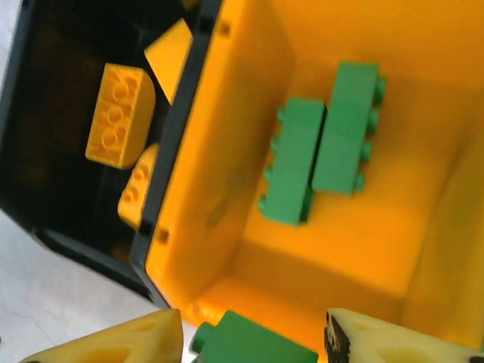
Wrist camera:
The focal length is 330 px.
Which edge of the image, right or left, is the green lego at (x=358, y=90) closer to than the gripper is?
[A] right [B] left
-> A
To reach the orange-yellow container at (x=411, y=251) from the image centre, should the gripper move towards or away from the image's left edge?
[A] towards [B] away from
-> B
Which way should the camera pan to push the orange-yellow container at (x=411, y=251) further from the centre of the view, right or left?
[A] left [B] right
-> A
